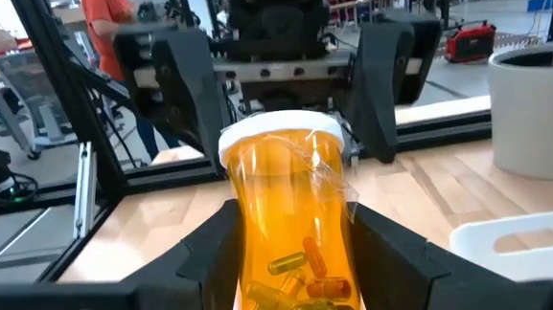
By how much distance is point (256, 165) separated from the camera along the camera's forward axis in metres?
0.09

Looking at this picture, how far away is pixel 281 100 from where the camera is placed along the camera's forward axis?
205 mm

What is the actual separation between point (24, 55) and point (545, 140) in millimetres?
3150

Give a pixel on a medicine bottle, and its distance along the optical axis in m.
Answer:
(290, 238), 0.087 m

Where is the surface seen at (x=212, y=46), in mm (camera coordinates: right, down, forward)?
(-37, -62, 179)

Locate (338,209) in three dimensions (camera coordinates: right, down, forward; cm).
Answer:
(1.8, 1.6, 9.3)

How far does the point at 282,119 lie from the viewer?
99 millimetres

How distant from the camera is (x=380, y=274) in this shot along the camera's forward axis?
8.2 cm

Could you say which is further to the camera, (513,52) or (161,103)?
(513,52)

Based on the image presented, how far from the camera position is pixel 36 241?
1.91m

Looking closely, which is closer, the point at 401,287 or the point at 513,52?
the point at 401,287

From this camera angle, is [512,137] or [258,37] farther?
[512,137]

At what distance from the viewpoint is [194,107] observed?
15.2 centimetres

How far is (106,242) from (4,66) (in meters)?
2.89

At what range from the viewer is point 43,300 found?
0.113 ft

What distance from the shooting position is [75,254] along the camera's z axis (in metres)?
0.42

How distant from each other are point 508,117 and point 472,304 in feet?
1.40

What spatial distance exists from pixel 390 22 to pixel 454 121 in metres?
0.43
